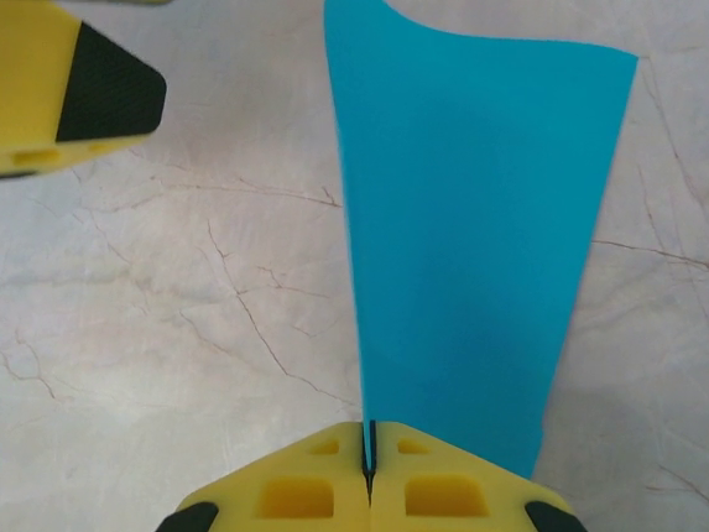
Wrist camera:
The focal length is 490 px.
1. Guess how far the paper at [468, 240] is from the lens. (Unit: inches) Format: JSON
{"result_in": 4.9}
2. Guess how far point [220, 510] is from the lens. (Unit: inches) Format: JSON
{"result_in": 2.4}
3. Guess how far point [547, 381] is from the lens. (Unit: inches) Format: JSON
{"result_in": 4.3}
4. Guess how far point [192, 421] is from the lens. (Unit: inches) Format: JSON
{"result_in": 5.5}
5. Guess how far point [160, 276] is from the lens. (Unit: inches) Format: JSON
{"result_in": 6.4}
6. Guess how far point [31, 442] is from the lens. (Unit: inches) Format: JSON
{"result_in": 6.3}
